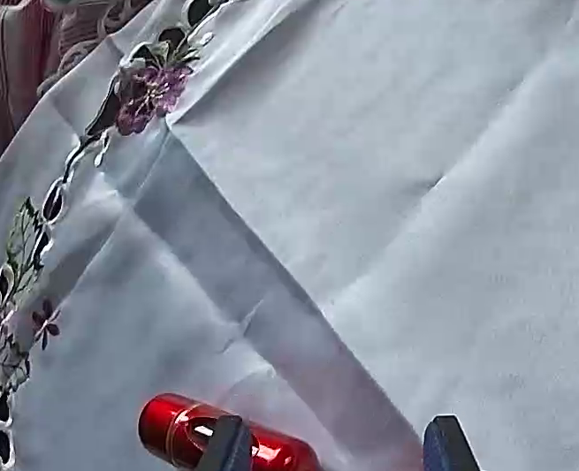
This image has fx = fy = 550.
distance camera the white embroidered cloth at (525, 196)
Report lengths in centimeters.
17.1

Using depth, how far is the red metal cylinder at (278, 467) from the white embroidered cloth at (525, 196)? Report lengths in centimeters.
12.0

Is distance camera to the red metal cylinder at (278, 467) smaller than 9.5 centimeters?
no

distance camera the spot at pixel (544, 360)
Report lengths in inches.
5.7

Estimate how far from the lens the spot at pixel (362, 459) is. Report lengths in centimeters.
16.4

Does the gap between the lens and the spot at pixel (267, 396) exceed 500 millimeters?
no

